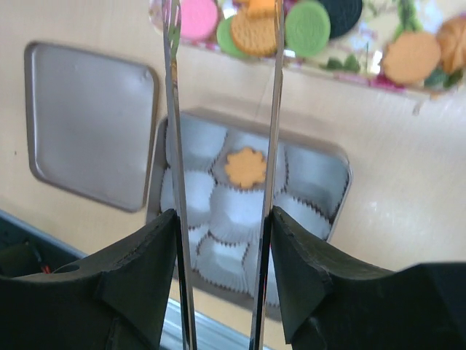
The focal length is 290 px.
Across the image, toward the orange flower-shaped cookie at <245, 168>, which way does the floral tray at <352, 57> need to go? Left or right? -> left
State whether the round orange cookie at <253, 34> lies to the right or left of the floral tray at <352, 57> as seen in the image. -> left
Is the orange flower-shaped cookie at <245, 168> too wide to grasp if the fingers open to 2 cm? (yes/no) -> Yes.
Should the orange flower-shaped cookie at <245, 168> go down or up in the frame in order to reach the floral tray at <352, 57>? -> up
Toward the round orange cookie at <253, 34> in the image: is the orange flower-shaped cookie at <245, 168> moved up or down? -> up
